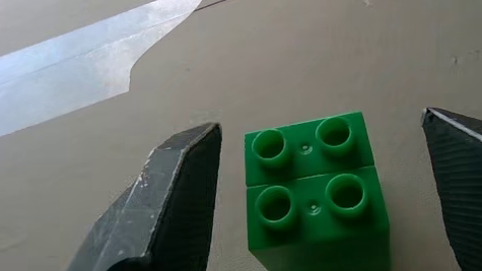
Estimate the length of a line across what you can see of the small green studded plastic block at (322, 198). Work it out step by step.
Real span ≈ 3.2 cm
Opposite edges: (247, 209), (382, 191)
Span in pixels = √((382 − 247)² + (209 − 191)²) = 136 px
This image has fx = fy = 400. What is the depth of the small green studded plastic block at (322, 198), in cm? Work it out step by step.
Distance = focal length × real span ÷ span in pixels = 400 × 3.2 ÷ 136 = 9.4 cm
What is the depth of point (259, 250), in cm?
9.1
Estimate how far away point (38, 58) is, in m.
0.223
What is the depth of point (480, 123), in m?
0.090
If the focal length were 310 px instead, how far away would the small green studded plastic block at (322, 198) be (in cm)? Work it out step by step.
Distance = focal length × real span ÷ span in pixels = 310 × 3.2 ÷ 136 = 7.3 cm
